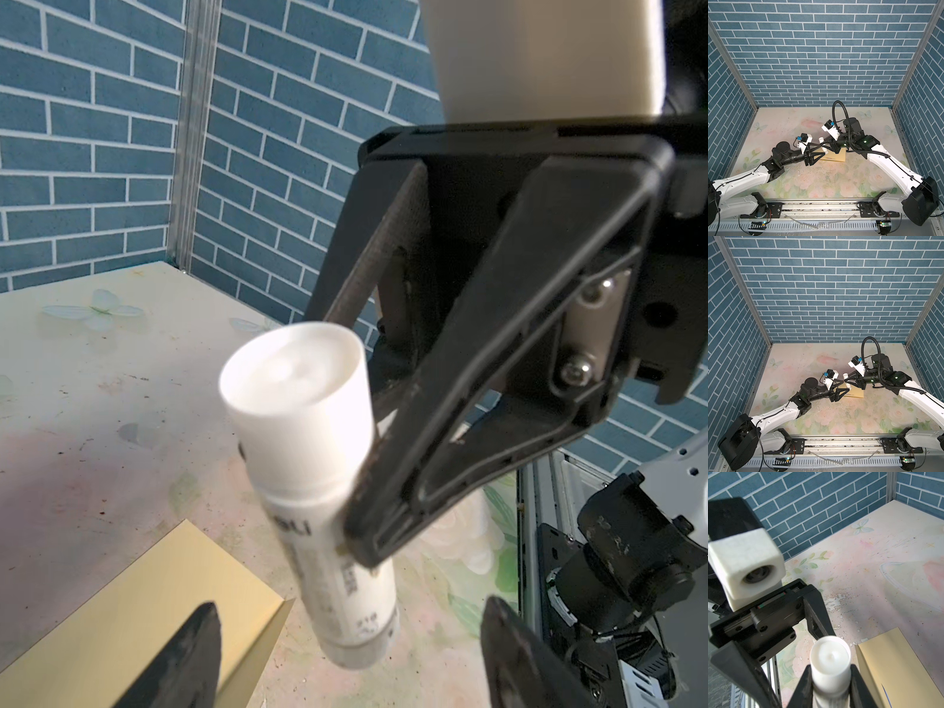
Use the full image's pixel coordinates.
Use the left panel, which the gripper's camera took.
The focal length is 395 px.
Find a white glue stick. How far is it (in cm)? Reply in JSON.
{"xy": [306, 441], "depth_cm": 6.0}
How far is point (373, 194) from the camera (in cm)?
10.0
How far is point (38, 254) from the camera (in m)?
0.56
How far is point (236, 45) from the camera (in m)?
0.61
